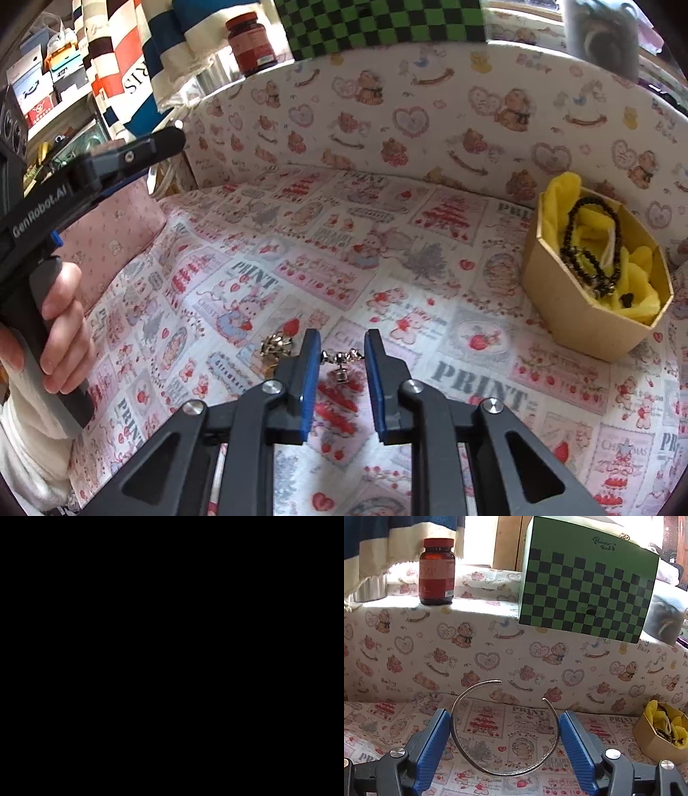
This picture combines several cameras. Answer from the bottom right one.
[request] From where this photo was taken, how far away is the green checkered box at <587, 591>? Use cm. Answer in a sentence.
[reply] The camera sees the green checkered box at <587, 591> at a depth of 22 cm.
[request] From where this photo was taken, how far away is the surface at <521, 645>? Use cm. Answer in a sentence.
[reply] The camera sees the surface at <521, 645> at a depth of 28 cm.
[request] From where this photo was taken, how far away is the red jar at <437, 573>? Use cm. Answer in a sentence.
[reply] The camera sees the red jar at <437, 573> at a depth of 25 cm.
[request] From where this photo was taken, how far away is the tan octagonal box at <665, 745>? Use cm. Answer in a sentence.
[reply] The camera sees the tan octagonal box at <665, 745> at a depth of 21 cm.
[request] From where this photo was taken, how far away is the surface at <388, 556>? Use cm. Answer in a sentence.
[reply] The camera sees the surface at <388, 556> at a depth of 20 cm.
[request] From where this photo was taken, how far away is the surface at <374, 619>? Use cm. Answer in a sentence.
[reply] The camera sees the surface at <374, 619> at a depth of 26 cm.
